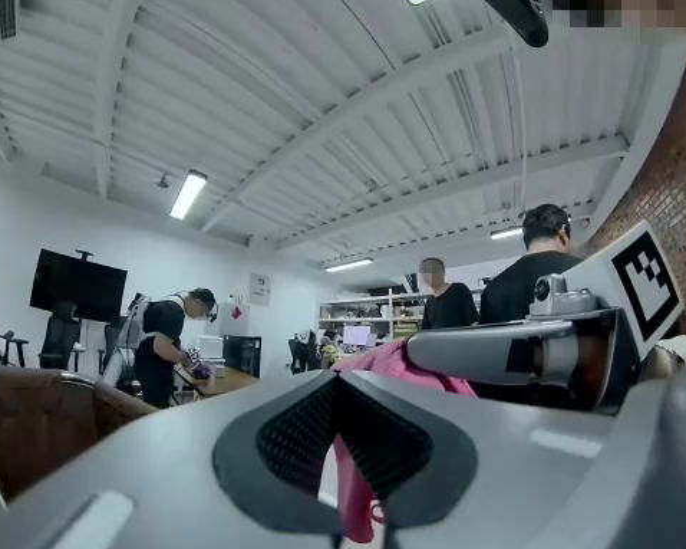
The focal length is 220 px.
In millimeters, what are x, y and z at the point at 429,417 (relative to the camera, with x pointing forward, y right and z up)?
(66, 30, -50)

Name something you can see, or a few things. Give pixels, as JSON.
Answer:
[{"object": "cloth", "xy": [353, 490]}]

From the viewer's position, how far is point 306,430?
83mm

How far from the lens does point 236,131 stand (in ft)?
5.564

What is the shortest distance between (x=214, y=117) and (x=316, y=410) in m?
2.375

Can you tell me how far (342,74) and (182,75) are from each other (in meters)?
1.315

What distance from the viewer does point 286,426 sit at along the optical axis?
2.84 inches

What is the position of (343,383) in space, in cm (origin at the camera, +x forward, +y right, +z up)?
(10.3, 0.1, -5.4)

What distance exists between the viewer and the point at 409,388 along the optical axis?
0.294 ft

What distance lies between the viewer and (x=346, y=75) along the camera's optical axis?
4.179 feet

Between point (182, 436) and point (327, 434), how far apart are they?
73 millimetres

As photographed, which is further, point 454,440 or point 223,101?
point 223,101

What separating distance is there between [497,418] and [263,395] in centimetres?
8.7

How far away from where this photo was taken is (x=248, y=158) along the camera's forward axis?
2.044 meters

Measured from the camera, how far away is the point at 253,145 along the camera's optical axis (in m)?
1.887

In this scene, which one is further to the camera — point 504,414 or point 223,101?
point 223,101

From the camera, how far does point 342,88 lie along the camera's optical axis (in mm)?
1379
